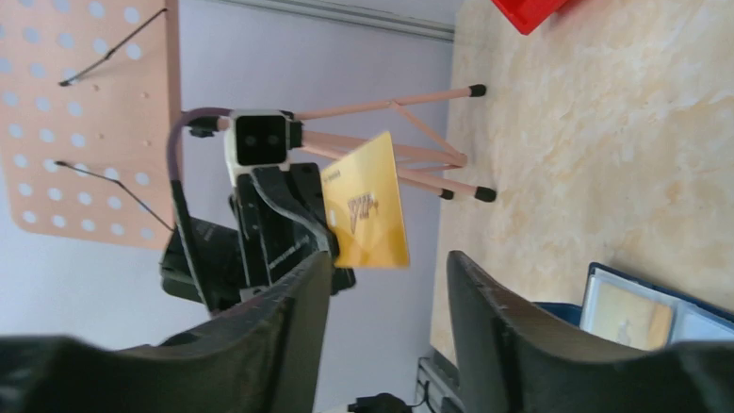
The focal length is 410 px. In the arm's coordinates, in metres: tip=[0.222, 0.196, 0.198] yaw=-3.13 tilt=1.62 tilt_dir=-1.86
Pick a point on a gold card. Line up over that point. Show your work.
Gold card: at (359, 179)
Spot straight below the gripper: right of the image
Gap right in the image ≈ 0.003 m
Gap up in the image ≈ 0.049 m
Image right, in the arm's axes = (cos(yaw), sin(yaw)) = (cos(-3.13), sin(-3.13)) = (-1.000, -0.012)
Image up, in the arm's axes = (-sin(yaw), cos(yaw)) = (0.012, -1.000)
Move = gap right × image right + gap up × image up = 0.003 × (-1.000, -0.012) + 0.049 × (0.012, -1.000) = (-0.002, -0.049) m
Target = tip + move = (0.222, 0.196) + (-0.002, -0.049) = (0.220, 0.147) m
Distance to move = √((-0.002)² + (-0.049)²) = 0.049 m
Lined up before moving (within 0.02 m)? 0.049 ≥ 0.02, so no
